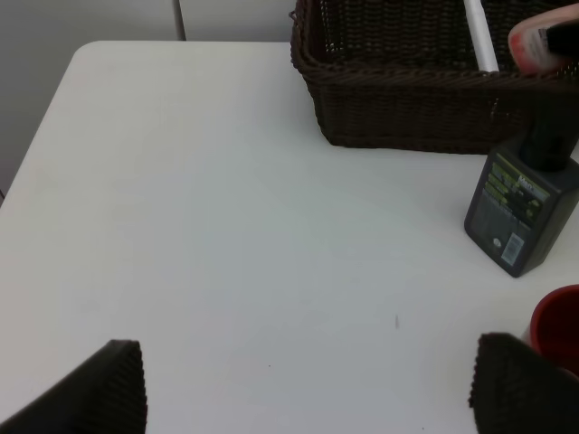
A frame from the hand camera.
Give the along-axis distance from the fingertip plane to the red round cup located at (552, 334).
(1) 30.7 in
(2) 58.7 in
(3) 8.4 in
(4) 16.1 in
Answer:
(3) 8.4 in
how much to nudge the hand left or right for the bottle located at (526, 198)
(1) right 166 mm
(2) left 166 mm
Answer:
(1) right 166 mm
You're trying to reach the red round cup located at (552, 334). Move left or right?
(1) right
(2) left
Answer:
(1) right
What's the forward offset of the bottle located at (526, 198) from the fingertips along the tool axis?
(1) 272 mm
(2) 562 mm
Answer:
(1) 272 mm
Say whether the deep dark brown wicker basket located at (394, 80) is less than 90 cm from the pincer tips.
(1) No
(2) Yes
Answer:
(2) Yes
